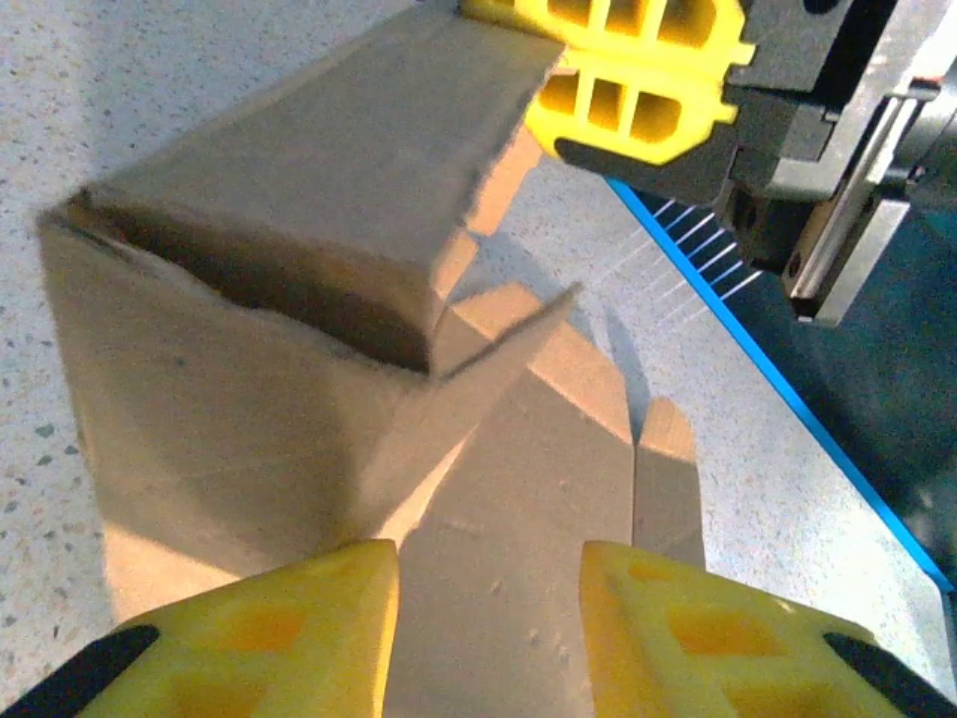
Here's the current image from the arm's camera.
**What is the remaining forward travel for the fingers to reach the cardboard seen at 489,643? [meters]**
0.074 m.

